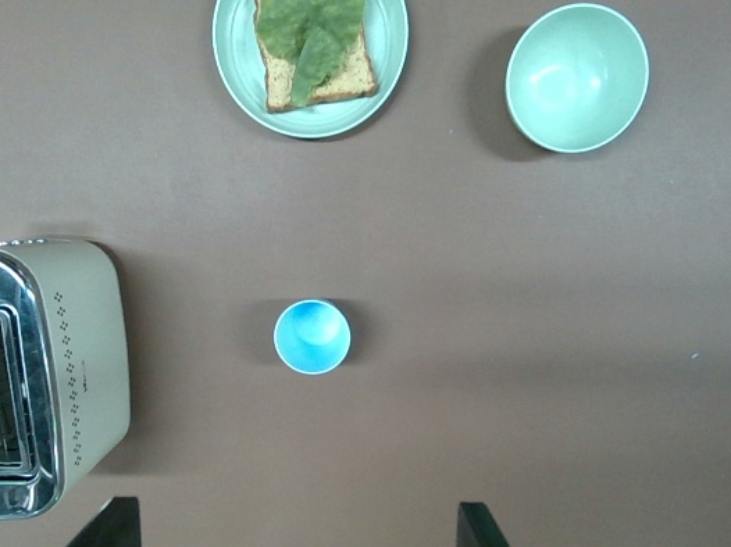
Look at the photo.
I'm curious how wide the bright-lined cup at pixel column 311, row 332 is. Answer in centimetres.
Roughly 8.2 cm.
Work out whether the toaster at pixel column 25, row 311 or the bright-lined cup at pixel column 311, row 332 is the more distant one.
I'd go with the bright-lined cup.
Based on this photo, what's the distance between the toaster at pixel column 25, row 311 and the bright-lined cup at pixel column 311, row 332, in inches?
Estimated: 11.3 in.
